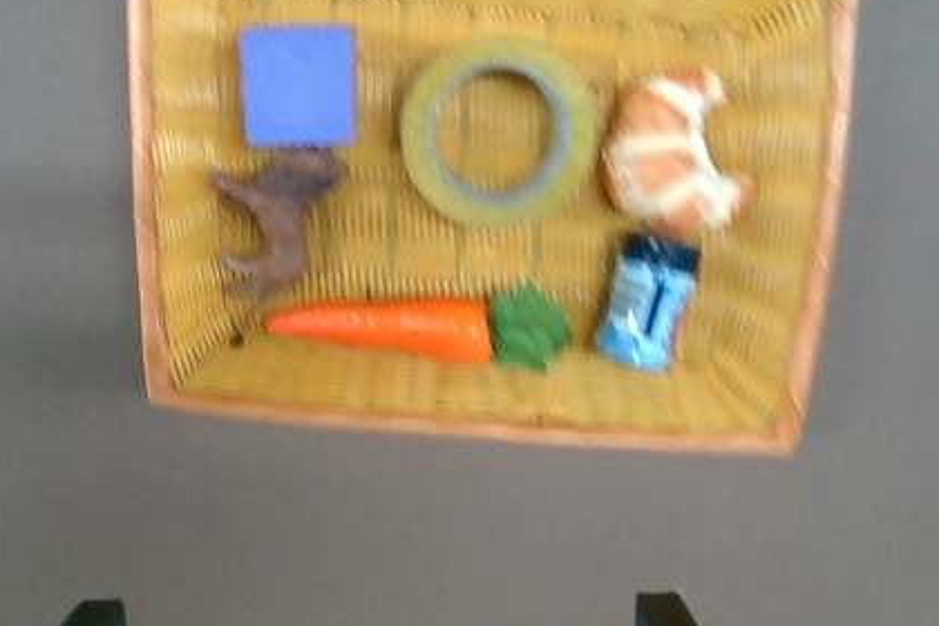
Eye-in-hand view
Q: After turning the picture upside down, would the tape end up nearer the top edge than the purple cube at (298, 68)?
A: Yes
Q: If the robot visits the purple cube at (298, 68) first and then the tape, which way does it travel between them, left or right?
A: Right
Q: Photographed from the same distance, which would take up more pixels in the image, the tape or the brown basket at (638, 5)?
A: The brown basket
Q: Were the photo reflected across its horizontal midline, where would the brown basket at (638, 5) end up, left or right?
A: Right
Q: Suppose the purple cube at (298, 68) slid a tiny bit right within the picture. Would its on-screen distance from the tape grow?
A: No
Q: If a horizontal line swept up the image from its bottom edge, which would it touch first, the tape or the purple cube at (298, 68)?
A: The tape
